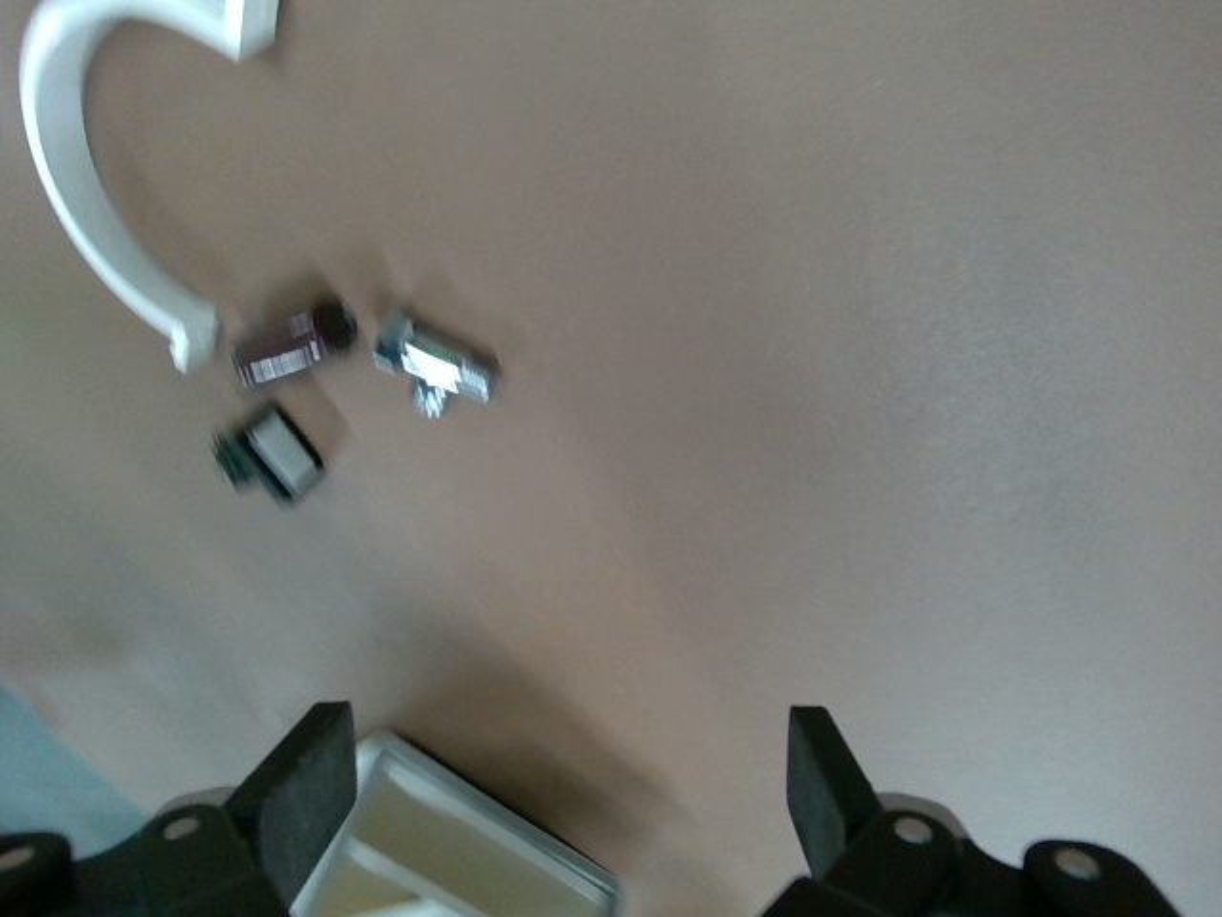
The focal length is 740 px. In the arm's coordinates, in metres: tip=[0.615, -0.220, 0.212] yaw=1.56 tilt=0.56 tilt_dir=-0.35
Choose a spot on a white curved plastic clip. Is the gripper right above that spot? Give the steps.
White curved plastic clip: pixel (65, 33)
Spot straight below the gripper: (689, 333)
Error right in the image ≈ -0.261 m
Error up in the image ≈ 0.118 m
Image right, in the arm's axes = (cos(yaw), sin(yaw)) = (cos(1.56), sin(1.56)) = (0.011, 1.000)
Image up, in the arm's axes = (-sin(yaw), cos(yaw)) = (-1.000, 0.011)
Move = error right × image right + error up × image up = -0.261 × (0.011, 1.000) + 0.118 × (-1.000, 0.011) = (-0.121, -0.260) m
Goal = tip + move = (0.615, -0.220) + (-0.121, -0.260) = (0.494, -0.480) m
Length of the move = √((-0.121)² + (-0.260)²) = 0.287 m
Lined up (within 0.02 m)? 0.287 ≥ 0.02, so no
